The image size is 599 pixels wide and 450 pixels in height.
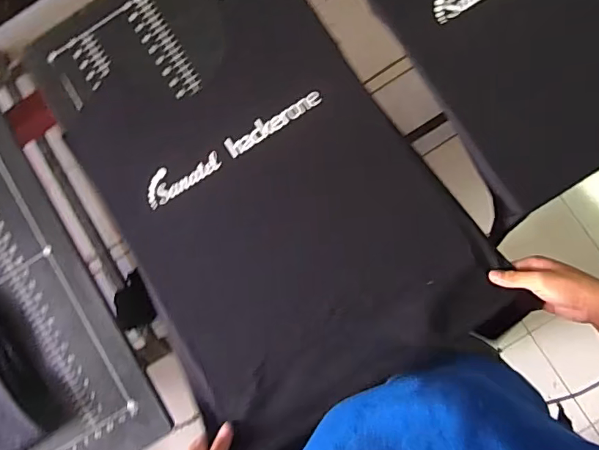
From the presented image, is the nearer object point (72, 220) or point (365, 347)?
point (365, 347)

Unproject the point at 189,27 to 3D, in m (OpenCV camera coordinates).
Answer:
(-0.164, -0.294, 0.695)

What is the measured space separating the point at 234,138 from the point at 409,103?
0.248 metres

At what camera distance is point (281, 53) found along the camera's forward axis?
0.684 metres

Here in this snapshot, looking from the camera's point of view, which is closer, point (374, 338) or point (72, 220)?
point (374, 338)

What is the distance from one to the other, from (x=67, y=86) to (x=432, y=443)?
67.2 cm

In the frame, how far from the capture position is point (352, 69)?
67.0 cm

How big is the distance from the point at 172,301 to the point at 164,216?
121 mm

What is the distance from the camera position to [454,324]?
0.617 m

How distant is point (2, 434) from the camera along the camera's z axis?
668mm

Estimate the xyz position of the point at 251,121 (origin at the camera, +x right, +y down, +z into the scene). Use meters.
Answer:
(-0.069, -0.149, 0.674)

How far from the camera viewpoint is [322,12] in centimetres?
68.2

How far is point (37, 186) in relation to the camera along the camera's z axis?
27.80 inches

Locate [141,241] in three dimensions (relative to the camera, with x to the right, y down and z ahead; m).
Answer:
(-0.229, 0.024, 0.675)

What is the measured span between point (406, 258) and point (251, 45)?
0.376m

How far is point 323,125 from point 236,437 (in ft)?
1.442

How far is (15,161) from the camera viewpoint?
2.332 ft

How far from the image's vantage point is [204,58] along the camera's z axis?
69.1 centimetres

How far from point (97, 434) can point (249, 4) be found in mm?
657

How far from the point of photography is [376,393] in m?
0.508
